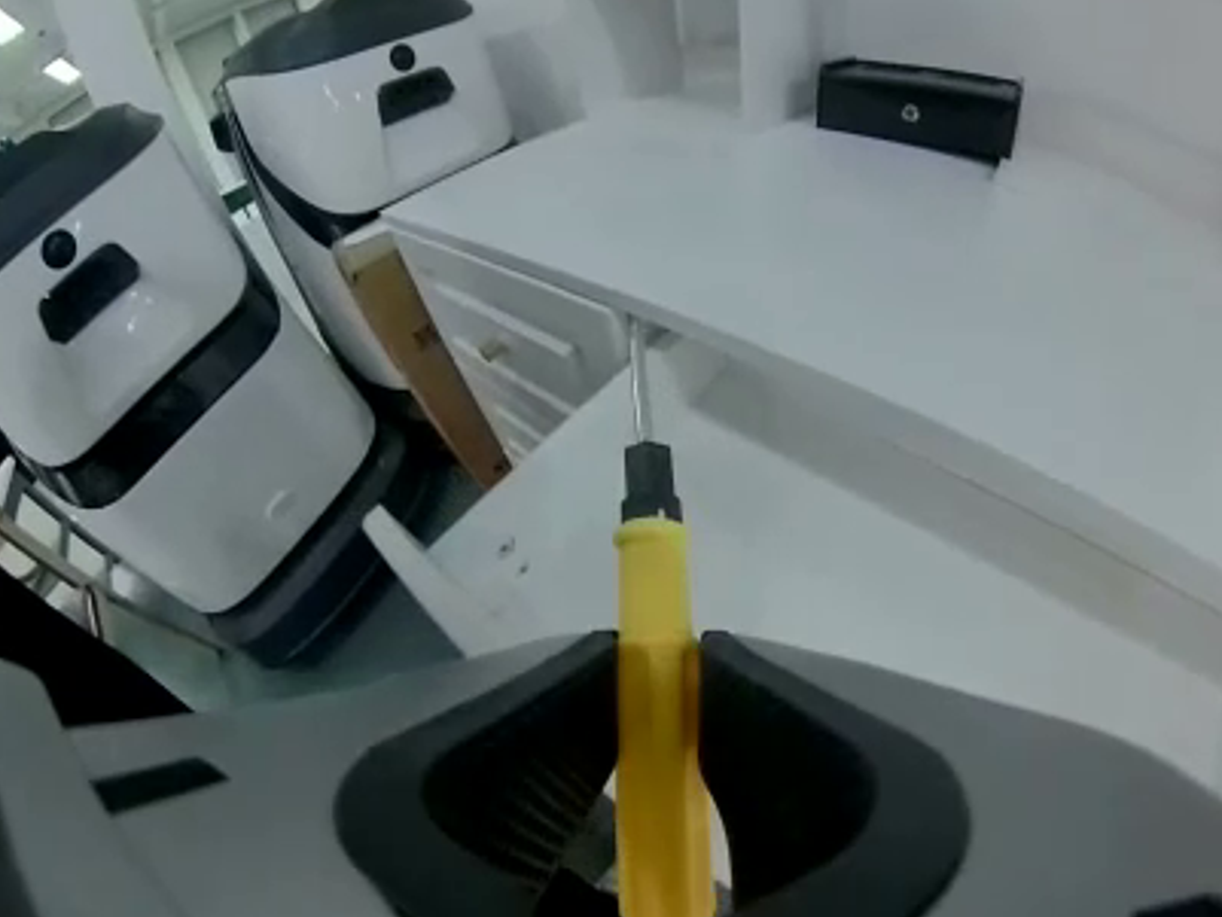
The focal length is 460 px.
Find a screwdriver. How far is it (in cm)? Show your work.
Pixel: (656, 699)
Endpoints: (617, 635), (693, 632)
Span in pixels = sqrt((693 - 617)^2 + (635 - 632)^2) = 76 px
Actual span: about 1.8 cm
Distance from the camera = focal length * actual span / span in pixels = 460 * 1.8 / 76 = 10.9 cm
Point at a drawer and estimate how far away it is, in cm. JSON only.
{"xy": [906, 562], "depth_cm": 27.5}
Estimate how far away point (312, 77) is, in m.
0.556
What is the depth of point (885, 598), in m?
0.261
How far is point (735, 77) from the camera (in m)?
0.641
